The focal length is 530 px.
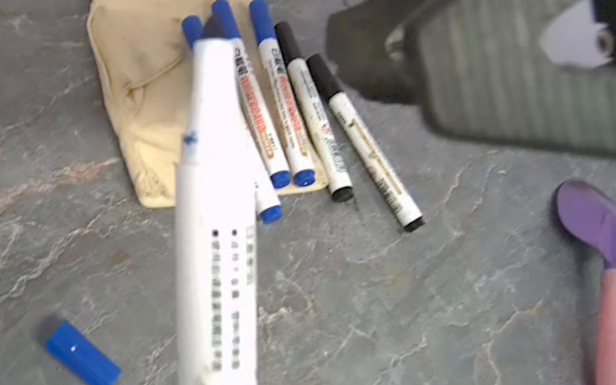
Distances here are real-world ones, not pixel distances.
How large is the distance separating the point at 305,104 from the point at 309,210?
0.072 metres

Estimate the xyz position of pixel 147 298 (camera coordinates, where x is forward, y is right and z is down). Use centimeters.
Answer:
(26.0, -8.2, 5.0)

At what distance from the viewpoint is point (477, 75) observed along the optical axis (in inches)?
2.76

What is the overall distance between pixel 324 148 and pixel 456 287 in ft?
0.408

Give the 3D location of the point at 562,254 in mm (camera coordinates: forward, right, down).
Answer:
(462, 192, 44)

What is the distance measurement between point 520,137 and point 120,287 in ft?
0.734

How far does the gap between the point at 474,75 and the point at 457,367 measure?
1.016 feet

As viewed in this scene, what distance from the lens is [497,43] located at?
69mm

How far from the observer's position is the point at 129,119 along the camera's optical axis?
0.289 metres

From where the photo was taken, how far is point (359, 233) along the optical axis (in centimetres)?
35.6

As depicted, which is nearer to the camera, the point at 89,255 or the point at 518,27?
the point at 518,27

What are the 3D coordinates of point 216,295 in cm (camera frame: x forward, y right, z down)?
(8.4, -1.5, 1.5)

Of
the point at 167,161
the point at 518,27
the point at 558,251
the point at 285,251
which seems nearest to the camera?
the point at 518,27

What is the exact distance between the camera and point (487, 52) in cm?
6.9

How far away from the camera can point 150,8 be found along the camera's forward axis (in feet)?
1.103

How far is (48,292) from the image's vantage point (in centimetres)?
23.4

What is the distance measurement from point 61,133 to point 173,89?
0.076 m

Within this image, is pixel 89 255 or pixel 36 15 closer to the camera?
pixel 89 255

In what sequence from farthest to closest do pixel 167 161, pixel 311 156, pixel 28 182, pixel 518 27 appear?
pixel 311 156, pixel 167 161, pixel 28 182, pixel 518 27

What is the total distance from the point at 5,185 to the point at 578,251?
43.1cm

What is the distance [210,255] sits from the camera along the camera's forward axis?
84 millimetres

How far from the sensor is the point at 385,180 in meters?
0.377
